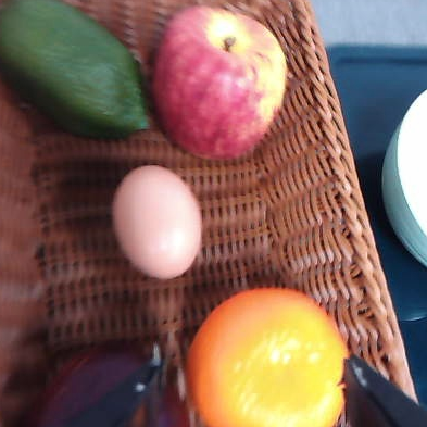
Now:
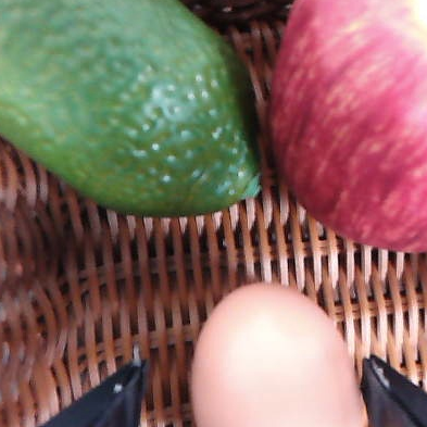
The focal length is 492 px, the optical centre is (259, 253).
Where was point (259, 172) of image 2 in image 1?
[147, 114]
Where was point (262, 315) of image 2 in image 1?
[150, 171]
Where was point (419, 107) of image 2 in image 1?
[209, 64]
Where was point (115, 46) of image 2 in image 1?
[86, 41]
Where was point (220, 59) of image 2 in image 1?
[130, 56]
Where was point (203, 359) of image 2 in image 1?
[120, 193]
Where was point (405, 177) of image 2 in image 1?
[207, 93]
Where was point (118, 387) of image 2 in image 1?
on the gripper
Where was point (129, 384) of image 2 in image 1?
on the gripper
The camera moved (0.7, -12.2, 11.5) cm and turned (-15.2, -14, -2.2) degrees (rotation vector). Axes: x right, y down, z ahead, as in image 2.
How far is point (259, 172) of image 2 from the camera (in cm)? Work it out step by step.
Same point in image 1: (147, 114)
Lens distortion: small
With the camera's turn undone = (147, 114) rotated by (15.2, 14, 2.2) degrees = (272, -39)
Disparity in y = -39 - 172 = -211 px
Pixels from centre = -39 - 253 = -292 px
Depth = (focal length · move down - pixels from centre · move ahead) / disparity = (492 · (-12.2) - (-292) · 11.5) / (-211) = (-6002.4 - (-3358)) / (-211) = -2644.4 / (-211) = 12.5 cm
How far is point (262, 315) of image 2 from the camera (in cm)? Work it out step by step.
Same point in image 1: (150, 171)
Lens distortion: small
With the camera's turn undone = (150, 171) rotated by (15.2, 14, 2.2) degrees = (275, 28)
Disparity in y = 28 - 315 = -287 px
Pixels from centre = 28 - 253 = -225 px
Depth = (focal length · move down - pixels from centre · move ahead) / disparity = (492 · (-12.2) - (-225) · 11.5) / (-287) = (-6002.4 - (-2587.5)) / (-287) = -3414.9 / (-287) = 11.9 cm
